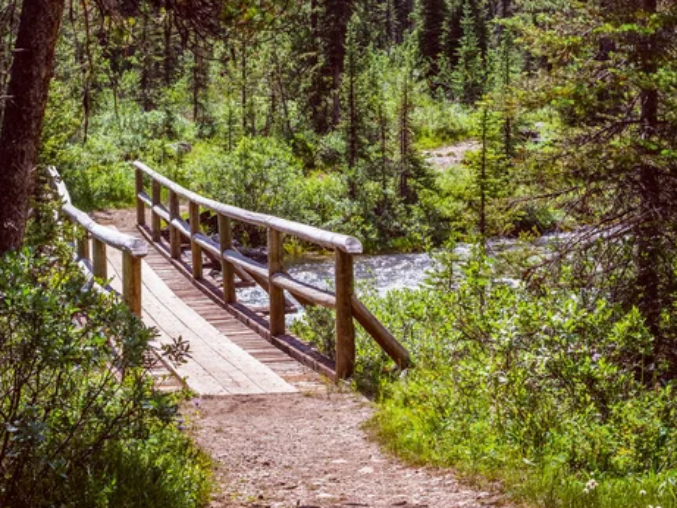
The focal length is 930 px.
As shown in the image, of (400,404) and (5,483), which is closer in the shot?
(5,483)

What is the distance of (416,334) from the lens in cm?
995

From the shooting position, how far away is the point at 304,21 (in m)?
37.9

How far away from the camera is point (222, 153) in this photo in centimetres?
2627

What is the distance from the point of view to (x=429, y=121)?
137 feet

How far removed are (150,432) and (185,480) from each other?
0.33 meters

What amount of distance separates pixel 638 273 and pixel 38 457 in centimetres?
645

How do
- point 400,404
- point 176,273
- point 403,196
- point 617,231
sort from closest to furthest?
point 400,404 → point 617,231 → point 176,273 → point 403,196

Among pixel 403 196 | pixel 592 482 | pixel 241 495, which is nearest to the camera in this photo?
pixel 592 482

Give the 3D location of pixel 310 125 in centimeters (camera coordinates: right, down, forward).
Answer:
(-112, -516, 3744)

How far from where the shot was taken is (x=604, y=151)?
29.6 feet

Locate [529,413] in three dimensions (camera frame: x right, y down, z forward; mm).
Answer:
(1159, 967, 5662)

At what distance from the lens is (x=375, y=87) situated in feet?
91.9

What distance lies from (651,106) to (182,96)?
33.4 metres

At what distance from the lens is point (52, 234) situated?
335 inches

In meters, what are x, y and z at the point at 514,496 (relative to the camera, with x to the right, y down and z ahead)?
(0.93, 1.28, 4.93)

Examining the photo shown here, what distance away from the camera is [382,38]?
71.7 metres

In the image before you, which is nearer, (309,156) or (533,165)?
(533,165)

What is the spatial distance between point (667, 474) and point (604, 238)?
459 centimetres

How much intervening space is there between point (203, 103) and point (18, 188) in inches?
1398

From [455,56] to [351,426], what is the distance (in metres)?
52.5

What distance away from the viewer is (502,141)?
81.3 feet

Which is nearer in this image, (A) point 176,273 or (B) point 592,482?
(B) point 592,482
